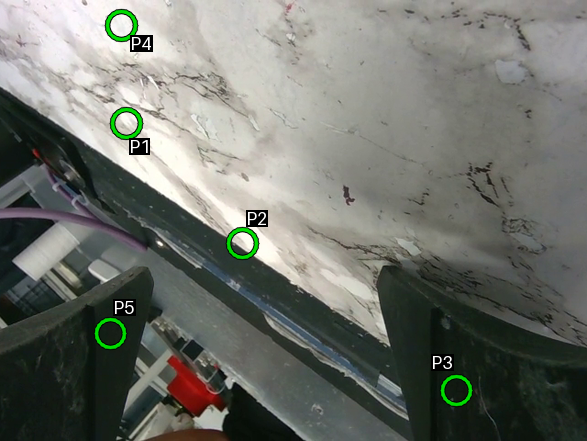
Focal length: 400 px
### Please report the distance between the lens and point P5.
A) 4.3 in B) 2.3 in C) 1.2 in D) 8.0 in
A

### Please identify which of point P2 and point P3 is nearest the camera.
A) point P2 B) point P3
B

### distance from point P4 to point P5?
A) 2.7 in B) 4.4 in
B

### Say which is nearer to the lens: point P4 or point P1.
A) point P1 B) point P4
B

